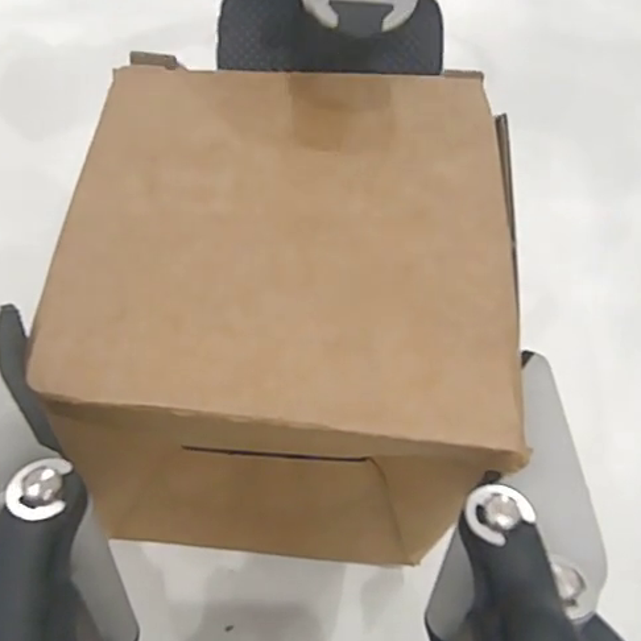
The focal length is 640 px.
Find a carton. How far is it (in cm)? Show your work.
Position in the image: (285, 259)
Opposite edges: (38, 302), (519, 323)
Span in pixels = √((519 - 38)² + (323 - 302)²) = 481 px
Real span ≈ 7.8 cm
Depth = focal length × real span / span in pixels = 640 × 7.8 / 481 = 10.4 cm
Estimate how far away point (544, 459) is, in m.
0.097
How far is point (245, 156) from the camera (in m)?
0.121
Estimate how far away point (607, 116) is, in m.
0.286
